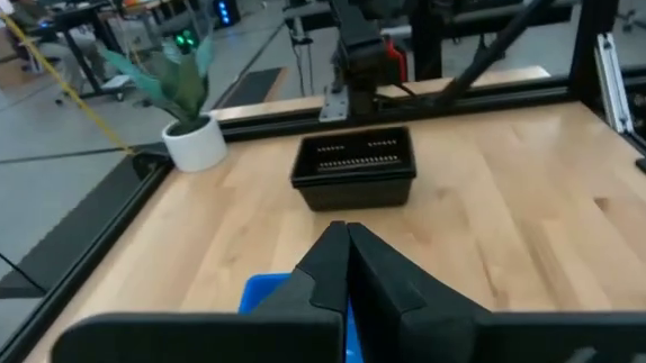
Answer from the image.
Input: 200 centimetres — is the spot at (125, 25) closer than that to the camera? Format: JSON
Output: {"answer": false}
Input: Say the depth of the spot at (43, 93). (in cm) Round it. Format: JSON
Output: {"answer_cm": 513}
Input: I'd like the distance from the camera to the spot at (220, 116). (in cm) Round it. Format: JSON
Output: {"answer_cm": 87}
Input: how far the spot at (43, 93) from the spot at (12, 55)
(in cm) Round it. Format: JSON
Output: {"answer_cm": 63}
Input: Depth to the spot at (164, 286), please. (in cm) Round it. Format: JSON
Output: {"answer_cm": 45}
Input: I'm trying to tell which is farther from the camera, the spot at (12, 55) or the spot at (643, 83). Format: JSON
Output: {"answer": "spot at (12, 55)"}
